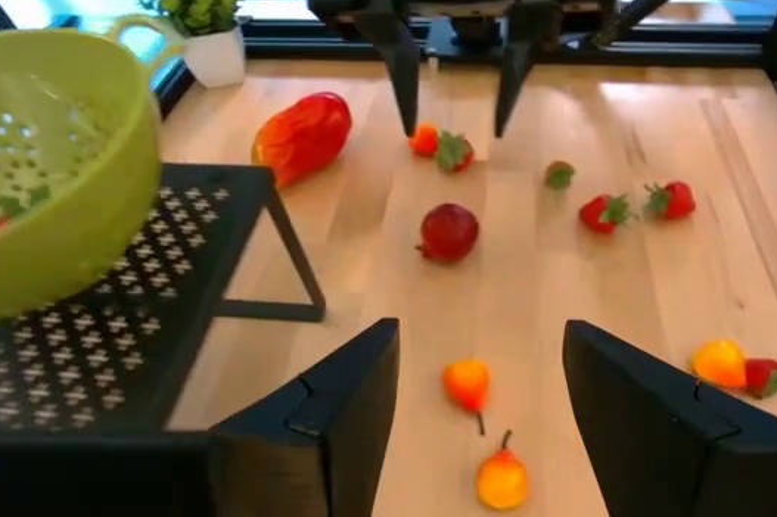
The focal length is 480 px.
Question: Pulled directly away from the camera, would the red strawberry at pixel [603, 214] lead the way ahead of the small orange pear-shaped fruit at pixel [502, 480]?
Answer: Yes.

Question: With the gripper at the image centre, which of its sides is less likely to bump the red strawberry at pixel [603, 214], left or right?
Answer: Left.

